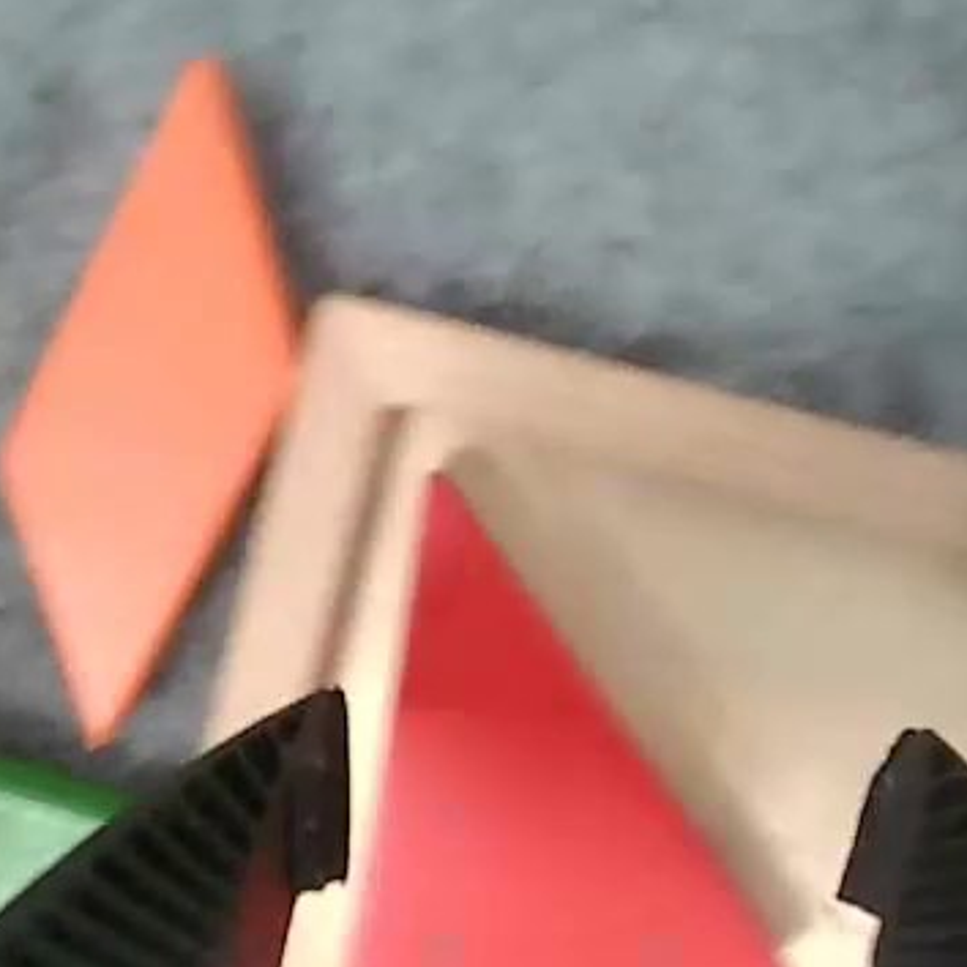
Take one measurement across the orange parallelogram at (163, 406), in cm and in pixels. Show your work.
Real size ≈ 2.7 cm
Endpoints: (47, 351), (266, 455)
Apparent size = √((266 − 47)² + (455 − 351)²) = 242 px
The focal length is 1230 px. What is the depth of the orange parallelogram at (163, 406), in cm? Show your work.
Distance = focal length × real size / apparent size = 1230 × 2.7 / 242 = 13.7 cm
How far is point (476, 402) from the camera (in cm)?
13.1
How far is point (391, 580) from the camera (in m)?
0.143
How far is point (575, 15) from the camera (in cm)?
13.3
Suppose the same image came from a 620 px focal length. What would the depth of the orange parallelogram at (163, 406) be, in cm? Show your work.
Distance = focal length × real size / apparent size = 620 × 2.7 / 242 = 6.9 cm
